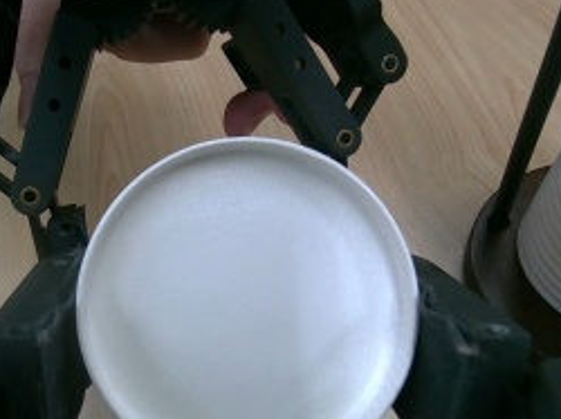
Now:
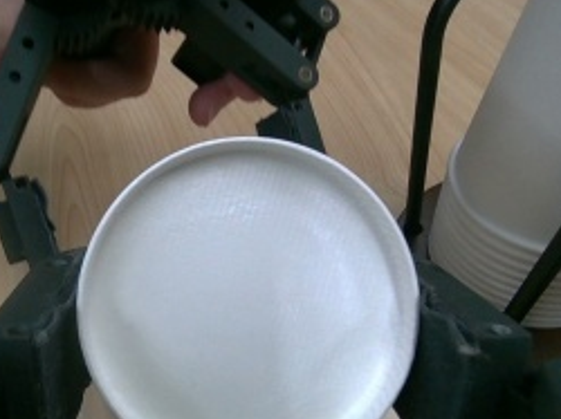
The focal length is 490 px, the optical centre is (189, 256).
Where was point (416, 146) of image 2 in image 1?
[526, 128]
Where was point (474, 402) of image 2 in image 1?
on the gripper
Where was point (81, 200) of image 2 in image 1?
[121, 170]
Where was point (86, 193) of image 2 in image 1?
[126, 163]
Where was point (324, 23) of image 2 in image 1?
moved
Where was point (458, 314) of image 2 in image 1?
on the gripper
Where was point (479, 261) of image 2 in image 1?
out of view
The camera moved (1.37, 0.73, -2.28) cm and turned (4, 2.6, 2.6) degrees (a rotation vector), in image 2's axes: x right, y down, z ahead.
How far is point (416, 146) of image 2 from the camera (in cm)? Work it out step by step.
In image 1: (526, 128)
Lens distortion: small
With the camera's turn undone = (526, 128) rotated by (-4, -2.6, -2.6) degrees = (484, 153)
Shift in x = 484 - 416 = 68 px
Pixels from centre = 484 - 189 = 295 px
Depth = (focal length × move right - pixels from centre × move ahead) / shift = (490 × 1.37 - 295 × (-2.28)) / 68 = (671.3 - (-672.6)) / 68 = 1343.9 / 68 = 19.8 cm
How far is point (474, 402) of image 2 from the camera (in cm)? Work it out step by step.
In image 1: it moves with the camera, so can't triangulate
Depth ≈ 7.0 cm
